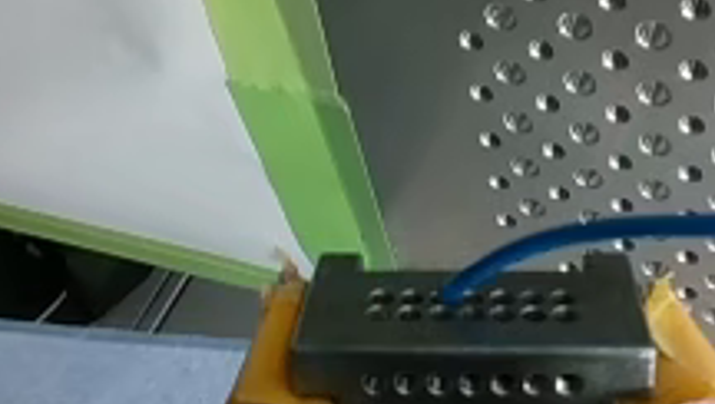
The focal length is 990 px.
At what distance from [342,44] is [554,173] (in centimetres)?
7.5

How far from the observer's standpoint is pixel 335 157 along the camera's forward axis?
342 millimetres

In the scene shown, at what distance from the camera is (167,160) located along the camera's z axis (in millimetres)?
397

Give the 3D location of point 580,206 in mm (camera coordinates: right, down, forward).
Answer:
(70, 2, 307)

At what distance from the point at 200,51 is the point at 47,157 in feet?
0.468

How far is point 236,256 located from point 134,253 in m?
0.072

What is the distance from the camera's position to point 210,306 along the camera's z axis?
1071 millimetres

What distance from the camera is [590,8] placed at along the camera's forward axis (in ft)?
0.797

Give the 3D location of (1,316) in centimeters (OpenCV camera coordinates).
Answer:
(-31.6, 10.2, 93.2)

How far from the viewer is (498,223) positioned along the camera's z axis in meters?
0.333

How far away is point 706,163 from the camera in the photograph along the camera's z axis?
0.268 metres

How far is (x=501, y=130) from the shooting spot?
29.5 centimetres

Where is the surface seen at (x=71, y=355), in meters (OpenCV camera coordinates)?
(-0.132, 0.072, 0.483)

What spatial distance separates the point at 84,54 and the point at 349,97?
0.351 feet

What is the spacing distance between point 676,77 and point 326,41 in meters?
0.104

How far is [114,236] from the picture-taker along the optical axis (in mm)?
481

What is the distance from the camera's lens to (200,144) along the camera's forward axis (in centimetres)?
37.5

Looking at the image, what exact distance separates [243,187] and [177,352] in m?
0.113
